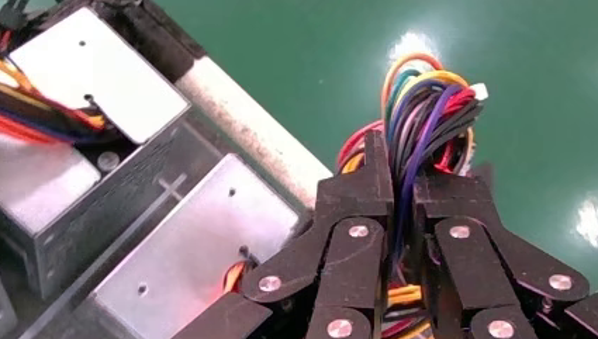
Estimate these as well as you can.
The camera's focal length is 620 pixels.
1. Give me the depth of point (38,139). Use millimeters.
Point (38,139) sits about 243 mm away.
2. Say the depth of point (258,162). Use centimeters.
It's 39.8 cm away.
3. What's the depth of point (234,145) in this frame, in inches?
15.7 in, roughly.
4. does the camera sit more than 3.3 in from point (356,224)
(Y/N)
Y
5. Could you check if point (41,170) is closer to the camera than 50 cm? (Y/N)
Y
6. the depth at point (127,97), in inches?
Its depth is about 10.9 in.
